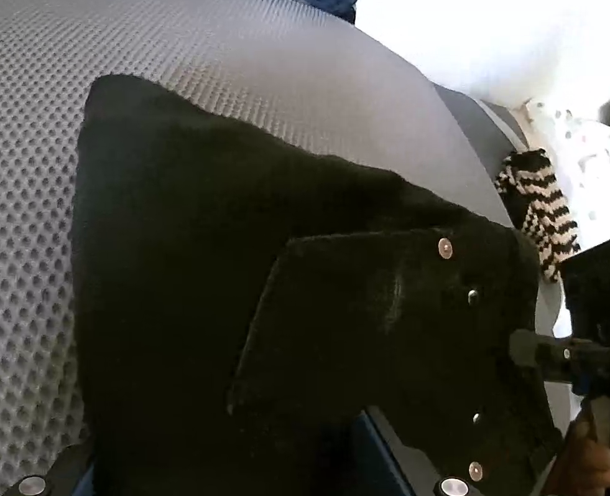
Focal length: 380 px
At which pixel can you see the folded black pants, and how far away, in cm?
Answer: (242, 261), 13.3 centimetres
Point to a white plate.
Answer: No white plate in this image.
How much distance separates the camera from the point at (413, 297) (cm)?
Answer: 15.5 centimetres.
